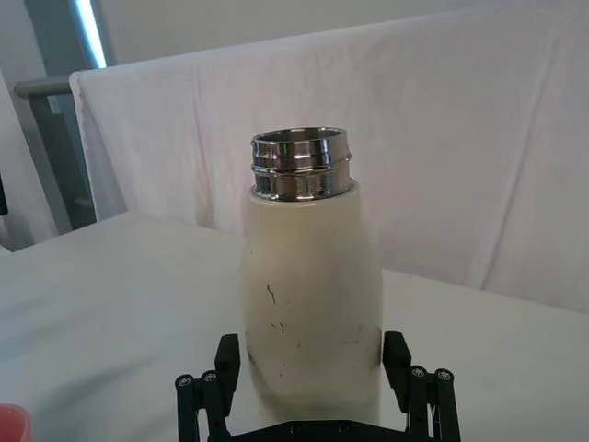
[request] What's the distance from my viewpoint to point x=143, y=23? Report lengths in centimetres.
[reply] 103.1 cm
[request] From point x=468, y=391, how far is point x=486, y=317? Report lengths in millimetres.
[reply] 113 mm
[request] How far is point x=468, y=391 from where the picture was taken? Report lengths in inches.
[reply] 11.5 in
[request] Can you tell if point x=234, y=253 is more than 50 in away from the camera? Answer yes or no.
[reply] No
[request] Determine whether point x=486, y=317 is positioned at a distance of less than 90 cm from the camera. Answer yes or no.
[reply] Yes
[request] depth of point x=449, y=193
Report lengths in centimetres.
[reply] 46.0 cm
